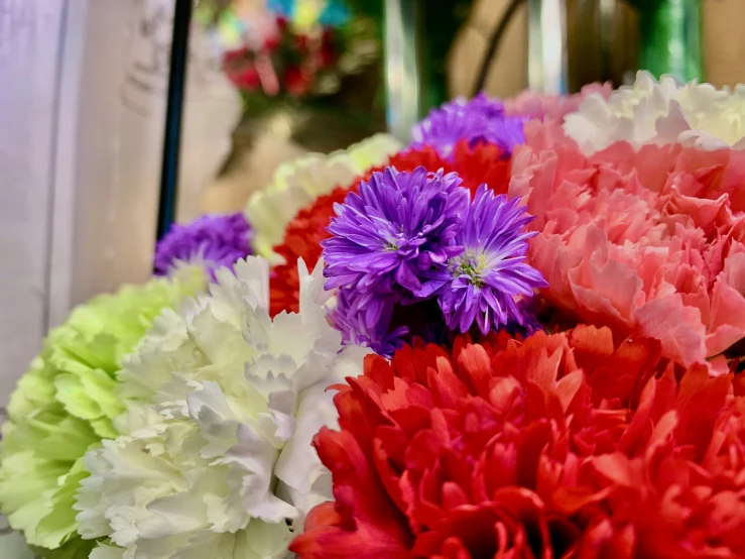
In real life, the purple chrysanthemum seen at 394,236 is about 0.041 m long.
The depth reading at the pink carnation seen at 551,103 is 0.312 m.
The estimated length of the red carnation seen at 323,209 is 0.077 m.
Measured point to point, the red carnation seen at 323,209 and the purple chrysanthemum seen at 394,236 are 0.063 m apart.
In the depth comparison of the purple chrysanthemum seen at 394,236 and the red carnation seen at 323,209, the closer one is the purple chrysanthemum.
